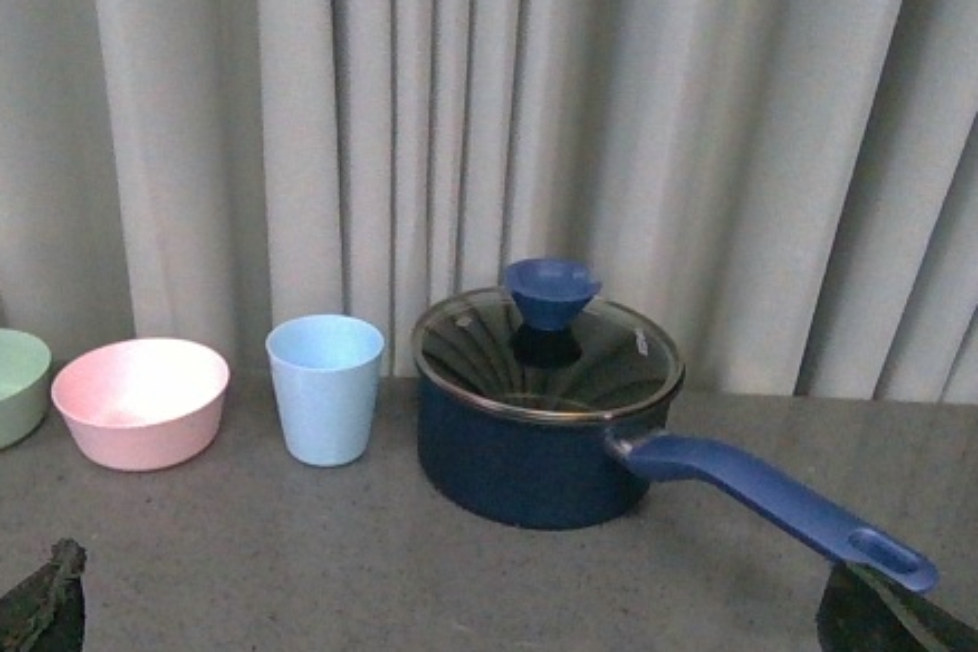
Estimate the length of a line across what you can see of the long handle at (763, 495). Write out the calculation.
Actual size ~ 16.4 cm
Edge pixels: (631, 438), (936, 570)
Size in pixels = sqrt((936 - 631)**2 + (570 - 438)**2) = 332 px
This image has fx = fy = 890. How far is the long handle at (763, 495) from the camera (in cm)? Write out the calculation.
Distance = focal length * actual size / size in pixels = 890 * 16.4 / 332 = 44.0 cm
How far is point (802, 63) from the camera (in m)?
0.574
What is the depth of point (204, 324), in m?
0.684
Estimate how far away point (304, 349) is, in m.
0.613
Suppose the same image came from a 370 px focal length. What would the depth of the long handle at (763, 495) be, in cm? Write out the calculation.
Distance = focal length * actual size / size in pixels = 370 * 16.4 / 332 = 18.3 cm
